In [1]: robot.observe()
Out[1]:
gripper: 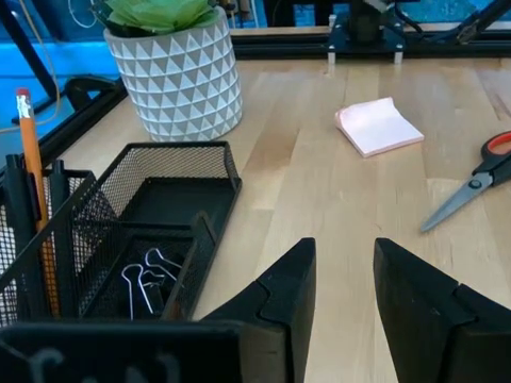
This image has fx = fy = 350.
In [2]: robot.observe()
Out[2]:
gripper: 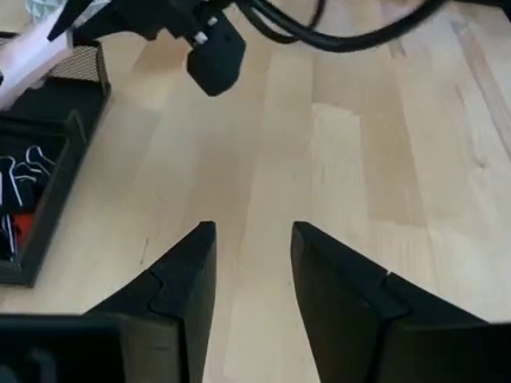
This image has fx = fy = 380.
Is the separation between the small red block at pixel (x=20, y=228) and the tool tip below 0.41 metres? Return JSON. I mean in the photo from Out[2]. {"value": true}
